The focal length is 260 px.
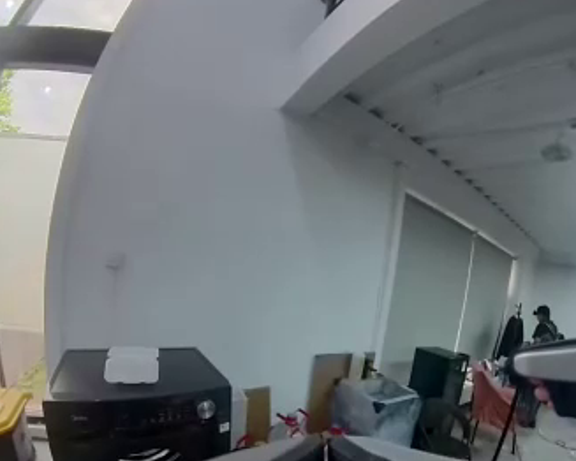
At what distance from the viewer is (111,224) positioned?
136.4cm

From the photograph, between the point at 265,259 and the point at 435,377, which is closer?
the point at 265,259

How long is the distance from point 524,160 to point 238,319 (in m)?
2.722

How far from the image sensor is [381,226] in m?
2.220

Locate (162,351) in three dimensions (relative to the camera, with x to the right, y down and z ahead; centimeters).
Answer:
(-58.9, 51.7, 108.8)

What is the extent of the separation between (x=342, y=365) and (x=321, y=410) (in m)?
0.421

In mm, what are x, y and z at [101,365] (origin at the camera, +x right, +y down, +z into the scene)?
(-713, 447, 812)

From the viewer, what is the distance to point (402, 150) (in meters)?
2.279

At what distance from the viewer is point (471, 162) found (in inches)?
92.25

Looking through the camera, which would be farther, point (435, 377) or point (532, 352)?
point (435, 377)

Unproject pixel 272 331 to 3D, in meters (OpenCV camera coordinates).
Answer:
(-0.118, 0.664, 1.685)

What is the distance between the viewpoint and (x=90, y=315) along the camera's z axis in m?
1.245

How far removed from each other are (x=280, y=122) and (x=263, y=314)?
1.300 meters

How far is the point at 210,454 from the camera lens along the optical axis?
0.718 meters

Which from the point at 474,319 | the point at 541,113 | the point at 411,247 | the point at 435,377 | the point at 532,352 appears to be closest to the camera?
the point at 532,352

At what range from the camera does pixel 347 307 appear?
1.981m

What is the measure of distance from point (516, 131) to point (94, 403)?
2797mm

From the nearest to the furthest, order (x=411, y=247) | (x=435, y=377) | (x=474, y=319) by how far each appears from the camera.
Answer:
(x=435, y=377) < (x=411, y=247) < (x=474, y=319)

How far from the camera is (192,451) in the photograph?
2.250ft

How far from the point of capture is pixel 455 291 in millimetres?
2927

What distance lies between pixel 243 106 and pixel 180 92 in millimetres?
398

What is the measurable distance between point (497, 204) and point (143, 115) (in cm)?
393.5

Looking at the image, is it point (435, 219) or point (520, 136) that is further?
point (435, 219)
